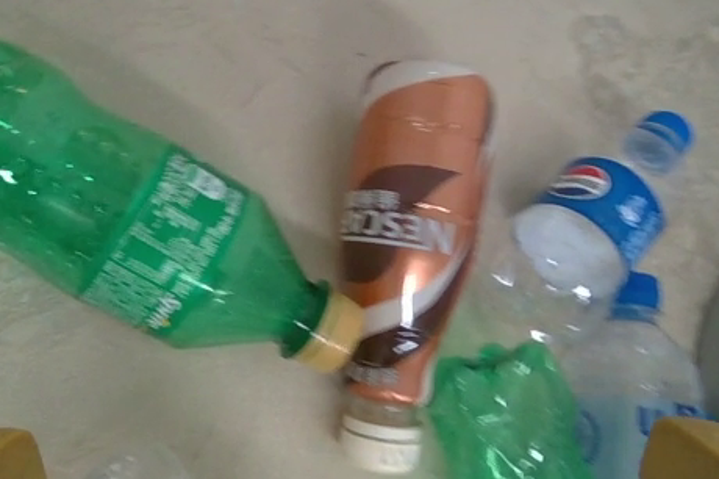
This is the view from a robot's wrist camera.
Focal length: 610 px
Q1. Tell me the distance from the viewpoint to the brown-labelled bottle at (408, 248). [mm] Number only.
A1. 232

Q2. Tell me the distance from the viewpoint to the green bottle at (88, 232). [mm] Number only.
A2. 177

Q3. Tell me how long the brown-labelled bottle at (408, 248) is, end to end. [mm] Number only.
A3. 159

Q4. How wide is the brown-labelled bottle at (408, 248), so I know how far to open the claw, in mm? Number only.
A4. 50

